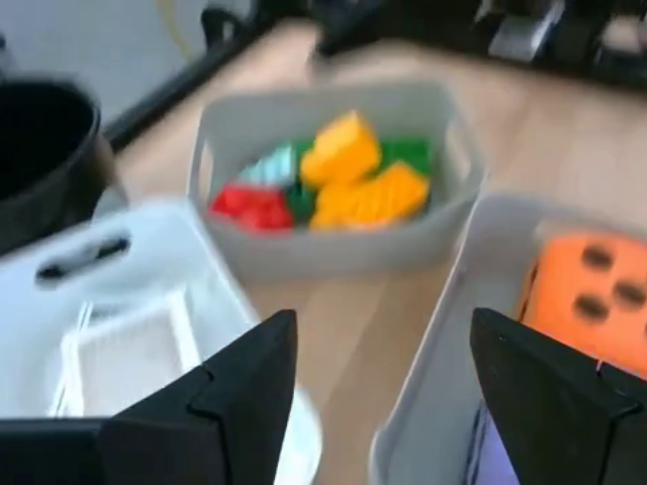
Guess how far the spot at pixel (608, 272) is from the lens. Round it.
about 0.22 metres
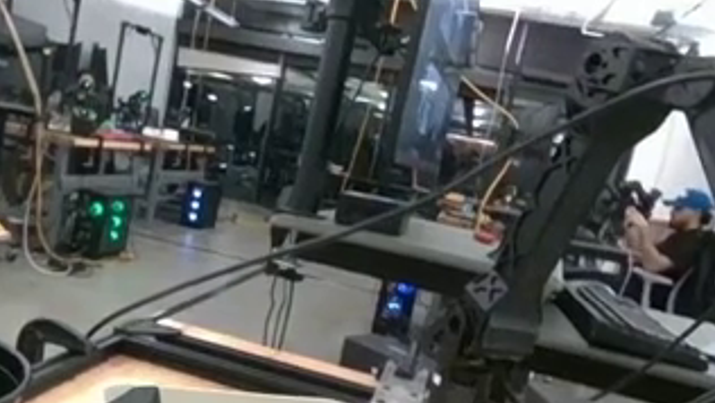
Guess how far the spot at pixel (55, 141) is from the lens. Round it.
about 4.57 metres
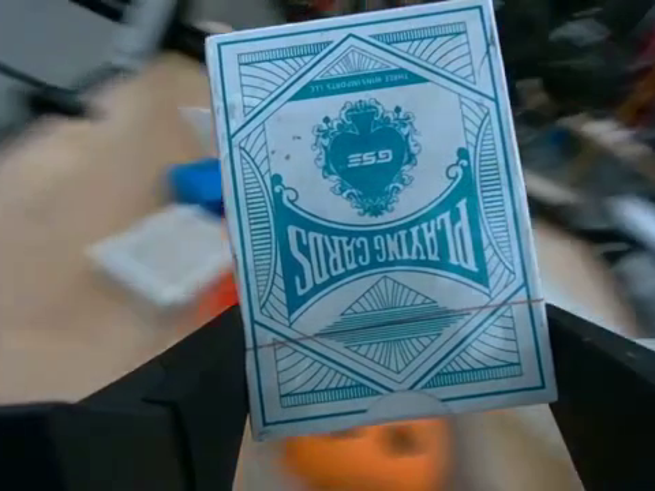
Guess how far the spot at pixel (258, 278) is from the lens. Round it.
about 0.10 metres
